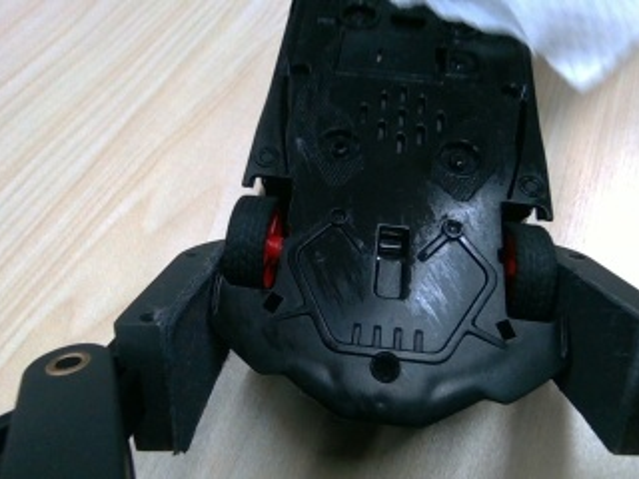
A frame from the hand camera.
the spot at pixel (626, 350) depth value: 6.0 cm
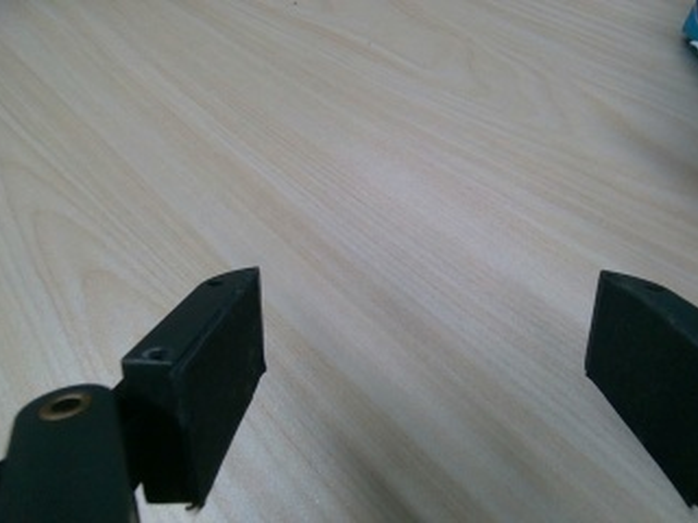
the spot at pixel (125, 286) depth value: 16.7 cm
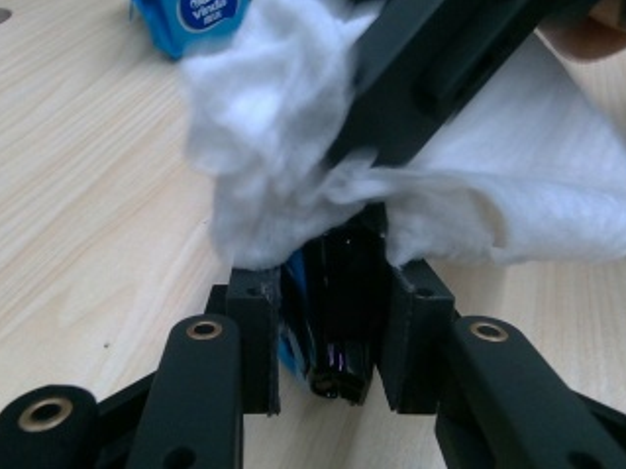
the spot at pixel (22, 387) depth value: 12.4 cm
